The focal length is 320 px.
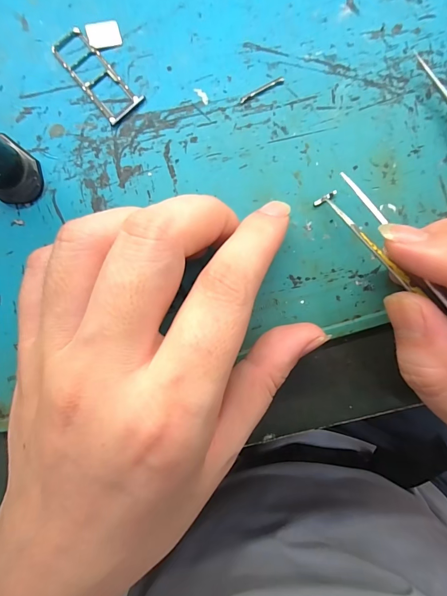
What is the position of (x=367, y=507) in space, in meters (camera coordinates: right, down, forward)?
(0.113, 0.165, 0.254)

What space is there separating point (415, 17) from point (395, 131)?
4.8cm

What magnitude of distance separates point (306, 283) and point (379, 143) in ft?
0.22

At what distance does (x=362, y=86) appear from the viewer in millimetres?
136

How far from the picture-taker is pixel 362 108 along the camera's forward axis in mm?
136

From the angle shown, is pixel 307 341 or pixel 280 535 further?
pixel 280 535

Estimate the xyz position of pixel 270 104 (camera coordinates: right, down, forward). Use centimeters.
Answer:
(2.0, -8.2, 13.5)

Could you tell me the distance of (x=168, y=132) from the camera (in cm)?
13.4

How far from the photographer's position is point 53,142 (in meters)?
0.13

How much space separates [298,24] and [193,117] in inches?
2.30

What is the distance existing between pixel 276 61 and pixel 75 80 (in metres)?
0.08

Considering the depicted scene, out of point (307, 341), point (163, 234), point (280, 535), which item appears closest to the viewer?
point (163, 234)

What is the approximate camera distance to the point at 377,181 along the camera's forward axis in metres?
0.14

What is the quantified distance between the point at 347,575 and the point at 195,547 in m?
0.12

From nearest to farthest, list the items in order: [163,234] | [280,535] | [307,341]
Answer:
[163,234]
[307,341]
[280,535]

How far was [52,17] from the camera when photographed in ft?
0.42

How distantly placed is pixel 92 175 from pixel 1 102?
0.149 feet

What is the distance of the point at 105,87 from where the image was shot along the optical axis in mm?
132

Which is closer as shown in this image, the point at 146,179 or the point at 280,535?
the point at 146,179

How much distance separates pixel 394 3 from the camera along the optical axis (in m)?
0.13

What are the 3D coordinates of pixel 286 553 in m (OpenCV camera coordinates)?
(0.044, 0.180, 0.229)

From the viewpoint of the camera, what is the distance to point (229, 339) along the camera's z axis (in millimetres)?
91

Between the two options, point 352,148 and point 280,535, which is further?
point 280,535
